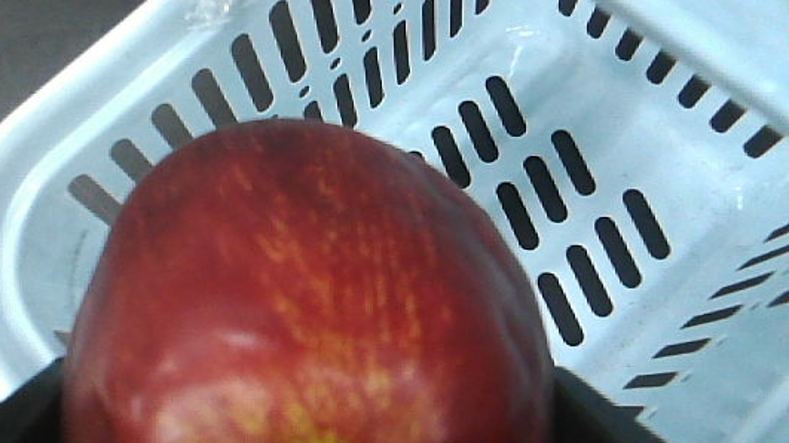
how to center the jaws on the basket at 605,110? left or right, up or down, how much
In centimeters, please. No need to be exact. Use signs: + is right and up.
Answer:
[13, 0]
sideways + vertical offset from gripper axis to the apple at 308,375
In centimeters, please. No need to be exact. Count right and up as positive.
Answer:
[0, 3]
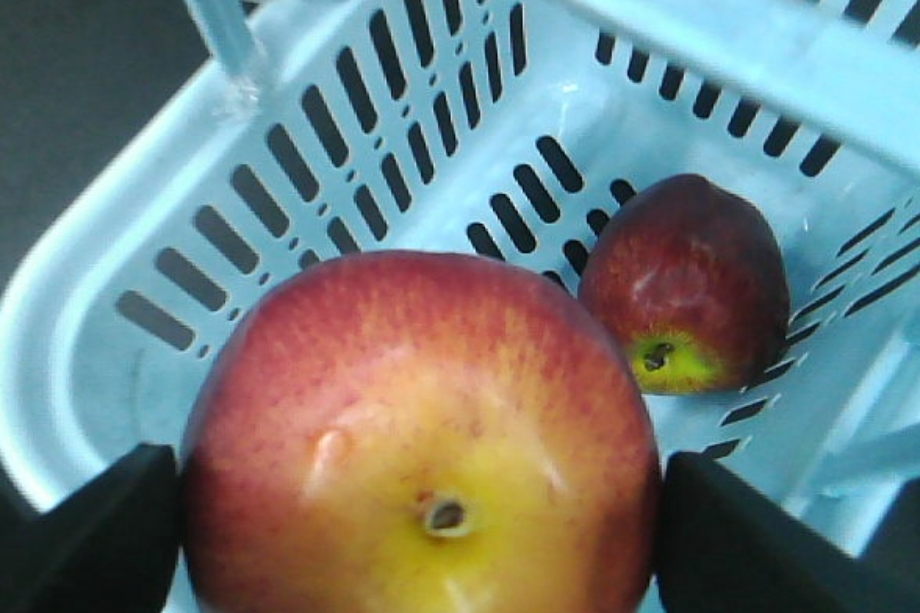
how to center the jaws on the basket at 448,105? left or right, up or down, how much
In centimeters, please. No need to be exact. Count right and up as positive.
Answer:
[1, 4]
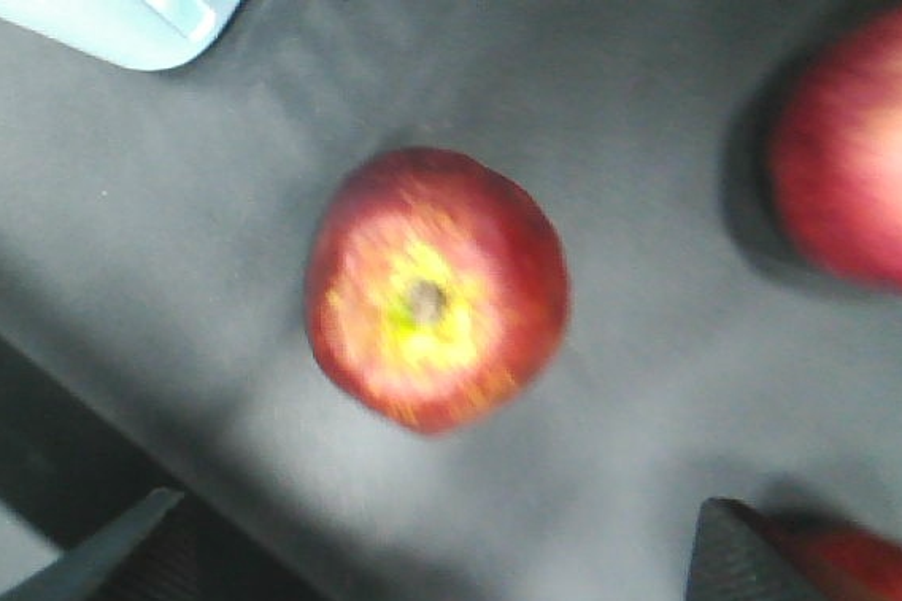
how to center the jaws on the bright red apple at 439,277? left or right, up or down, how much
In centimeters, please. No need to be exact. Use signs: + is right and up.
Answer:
[0, 2]
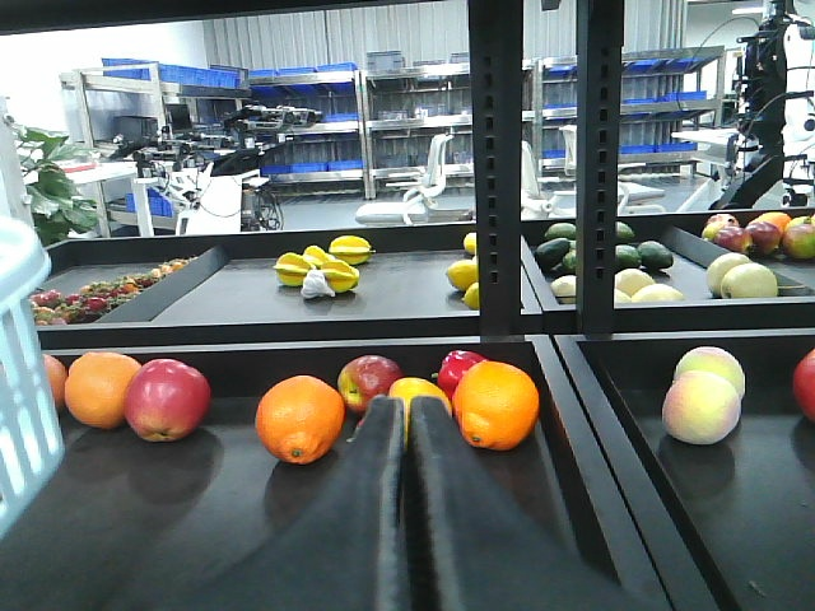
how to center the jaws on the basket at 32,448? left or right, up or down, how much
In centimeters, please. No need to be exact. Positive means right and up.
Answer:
[-22, -15]
